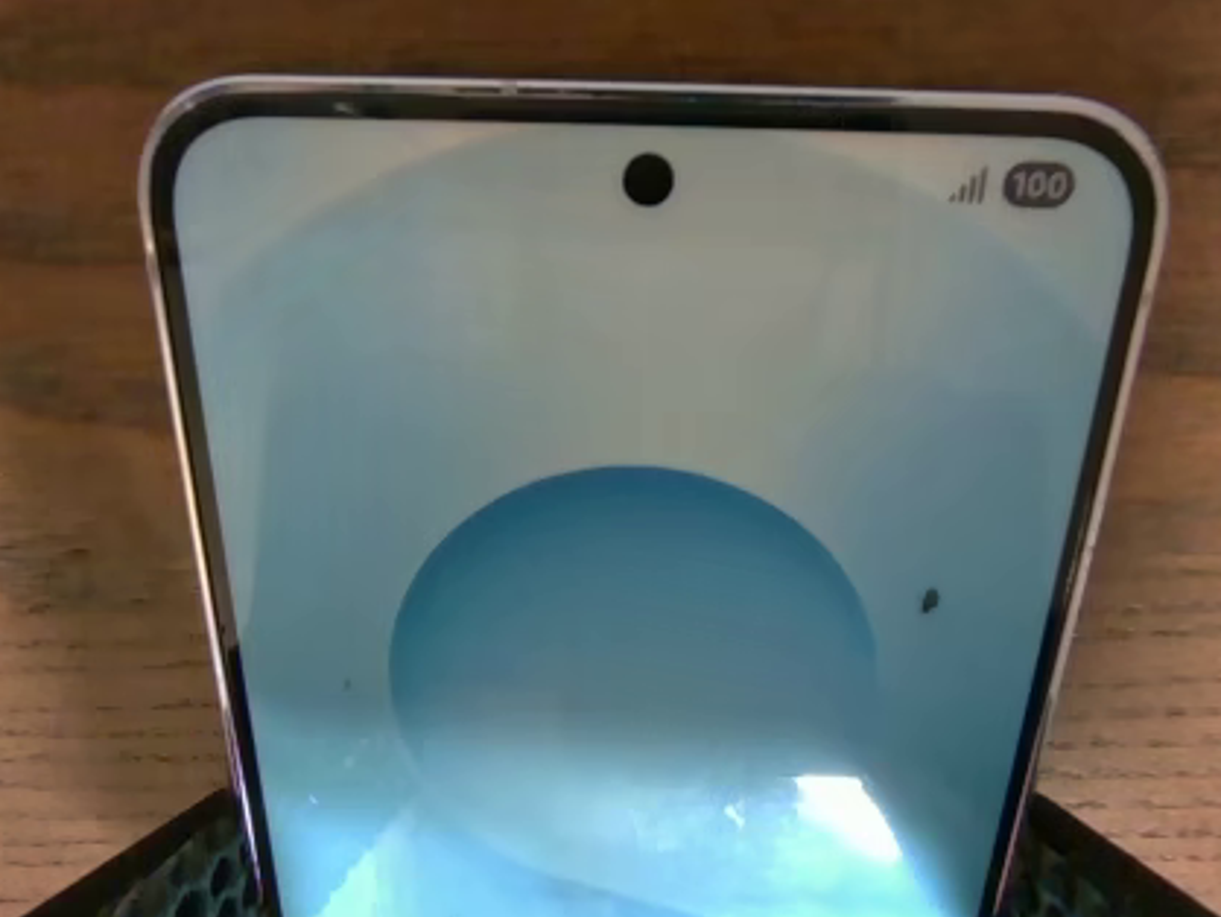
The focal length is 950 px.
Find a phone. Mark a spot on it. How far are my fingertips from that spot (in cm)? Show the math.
Where the fingertips would meet: at (609, 853), depth: about 9.5 cm
Phone: at (652, 357), depth: about 6.8 cm
Ahead = object depth - fingertip depth = 6.8 - 9.5 = -2.7 cm
Right of the fingertips: about 0.3 cm
Down from the fingertips: about -4.5 cm
Distance = sqrt(ahead^2 + right^2 + down^2) = sqrt((-2.7)^2 + 0.3^2 + (-4.5)^2) = 5.3 cm
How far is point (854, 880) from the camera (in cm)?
8.6
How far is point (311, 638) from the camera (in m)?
0.077
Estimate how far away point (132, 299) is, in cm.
7.5
